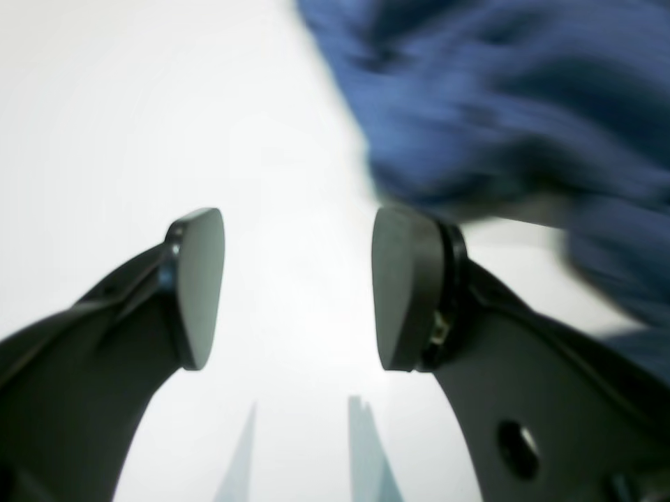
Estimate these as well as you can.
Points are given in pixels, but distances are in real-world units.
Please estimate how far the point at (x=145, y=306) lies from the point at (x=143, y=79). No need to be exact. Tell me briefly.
Estimated: 34 centimetres.
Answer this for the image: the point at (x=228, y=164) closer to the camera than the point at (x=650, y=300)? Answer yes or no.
no
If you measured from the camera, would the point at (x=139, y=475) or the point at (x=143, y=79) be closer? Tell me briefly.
It's the point at (x=139, y=475).
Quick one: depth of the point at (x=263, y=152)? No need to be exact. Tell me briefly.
29 centimetres, roughly.
